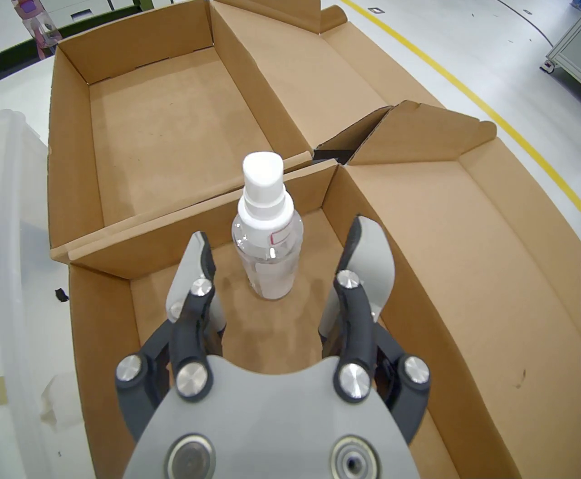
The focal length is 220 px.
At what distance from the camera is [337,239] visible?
22.1 centimetres

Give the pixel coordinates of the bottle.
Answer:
[267, 264]

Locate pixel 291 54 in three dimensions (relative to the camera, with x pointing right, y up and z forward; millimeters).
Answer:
(10, 225, 268)

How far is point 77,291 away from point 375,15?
8.216ft

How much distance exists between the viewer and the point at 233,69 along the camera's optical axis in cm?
29.1

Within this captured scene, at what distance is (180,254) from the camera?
19.9cm

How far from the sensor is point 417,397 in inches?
2.40

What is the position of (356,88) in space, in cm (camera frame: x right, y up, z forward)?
(10.4, 20.1, 29.8)

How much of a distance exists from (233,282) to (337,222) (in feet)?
0.380

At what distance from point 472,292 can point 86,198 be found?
35.3cm

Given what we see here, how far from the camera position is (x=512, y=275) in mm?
184

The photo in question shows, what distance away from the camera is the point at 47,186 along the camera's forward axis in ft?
0.541

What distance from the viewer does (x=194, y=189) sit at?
24.2cm

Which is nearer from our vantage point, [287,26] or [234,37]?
[234,37]

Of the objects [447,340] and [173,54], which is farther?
[173,54]

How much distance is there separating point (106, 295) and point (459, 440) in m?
0.292

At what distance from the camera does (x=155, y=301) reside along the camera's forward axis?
19.7cm

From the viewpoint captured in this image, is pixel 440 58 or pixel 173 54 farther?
pixel 440 58
